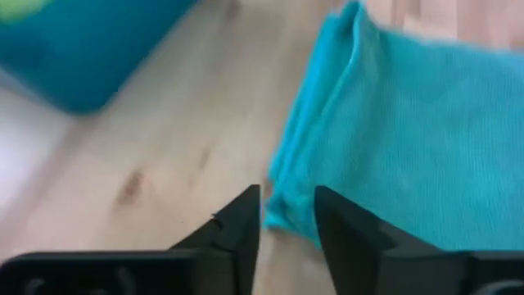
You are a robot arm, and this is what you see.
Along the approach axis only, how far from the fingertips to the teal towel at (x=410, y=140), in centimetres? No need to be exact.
4 cm
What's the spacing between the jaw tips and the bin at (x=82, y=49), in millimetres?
110 mm
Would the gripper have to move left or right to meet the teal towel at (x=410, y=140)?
Right
